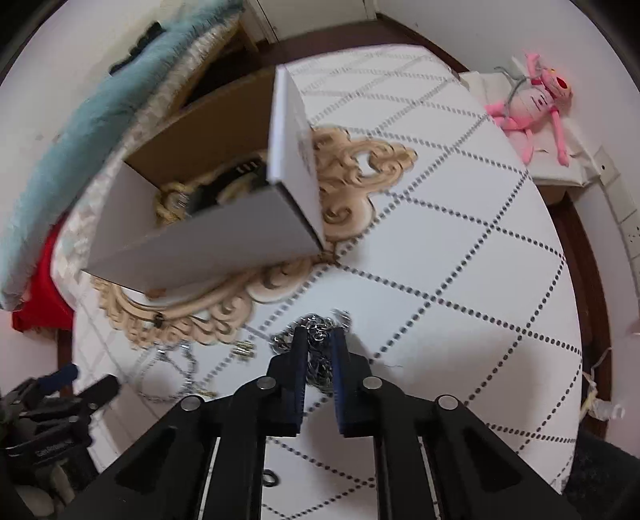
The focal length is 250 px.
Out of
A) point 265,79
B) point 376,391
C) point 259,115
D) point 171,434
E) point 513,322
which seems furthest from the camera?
point 259,115

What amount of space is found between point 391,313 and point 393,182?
8.7 cm

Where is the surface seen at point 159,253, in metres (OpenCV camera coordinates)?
(-0.093, -0.011, 0.123)

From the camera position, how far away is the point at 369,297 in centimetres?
13.6

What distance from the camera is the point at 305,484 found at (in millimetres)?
109

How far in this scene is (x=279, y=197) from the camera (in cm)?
9.4

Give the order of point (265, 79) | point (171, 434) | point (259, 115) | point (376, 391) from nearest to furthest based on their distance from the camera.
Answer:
point (171, 434)
point (376, 391)
point (265, 79)
point (259, 115)

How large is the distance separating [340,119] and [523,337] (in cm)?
21.7

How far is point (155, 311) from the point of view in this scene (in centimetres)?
18.0

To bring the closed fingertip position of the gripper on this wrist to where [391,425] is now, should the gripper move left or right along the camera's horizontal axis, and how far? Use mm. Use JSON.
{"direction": "right", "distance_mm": 20}

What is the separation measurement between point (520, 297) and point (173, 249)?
0.202 metres

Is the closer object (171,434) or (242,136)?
(171,434)

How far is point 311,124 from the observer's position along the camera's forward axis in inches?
7.68

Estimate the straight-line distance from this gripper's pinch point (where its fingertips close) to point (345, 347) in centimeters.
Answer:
2.8

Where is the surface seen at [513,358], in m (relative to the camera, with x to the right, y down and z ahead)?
(0.111, 0.049, 0.101)

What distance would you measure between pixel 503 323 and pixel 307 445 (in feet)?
0.434

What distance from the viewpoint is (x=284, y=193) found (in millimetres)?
93

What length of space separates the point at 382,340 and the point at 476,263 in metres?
0.072

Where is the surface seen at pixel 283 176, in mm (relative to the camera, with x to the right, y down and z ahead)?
(-13, -37, 89)

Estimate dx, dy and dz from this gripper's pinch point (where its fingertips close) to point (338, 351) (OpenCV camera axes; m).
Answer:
(0.008, -0.003, -0.028)

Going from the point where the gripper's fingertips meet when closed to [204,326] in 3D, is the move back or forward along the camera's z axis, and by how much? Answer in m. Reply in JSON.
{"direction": "forward", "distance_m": 0.032}

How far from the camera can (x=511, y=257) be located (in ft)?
0.383

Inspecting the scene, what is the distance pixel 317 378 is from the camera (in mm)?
128

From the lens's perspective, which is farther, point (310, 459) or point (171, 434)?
point (310, 459)

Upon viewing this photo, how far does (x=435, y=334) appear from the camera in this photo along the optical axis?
0.393 feet

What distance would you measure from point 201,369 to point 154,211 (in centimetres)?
17.0

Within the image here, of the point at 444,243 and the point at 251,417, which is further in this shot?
the point at 444,243
